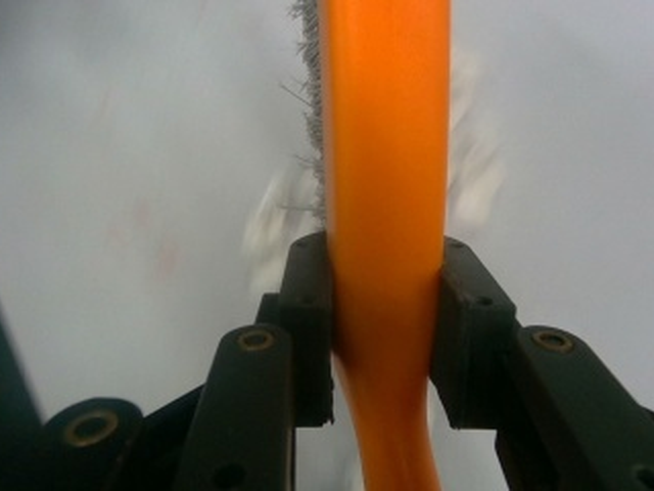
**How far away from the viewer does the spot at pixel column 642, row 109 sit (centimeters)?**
20.1 cm

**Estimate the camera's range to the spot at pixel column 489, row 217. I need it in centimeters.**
20.9 cm

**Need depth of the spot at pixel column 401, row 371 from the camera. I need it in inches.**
3.5 in

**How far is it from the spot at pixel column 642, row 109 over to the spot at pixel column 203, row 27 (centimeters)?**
23.9 cm

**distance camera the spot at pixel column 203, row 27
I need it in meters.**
0.266 m

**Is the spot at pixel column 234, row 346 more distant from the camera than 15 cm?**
no

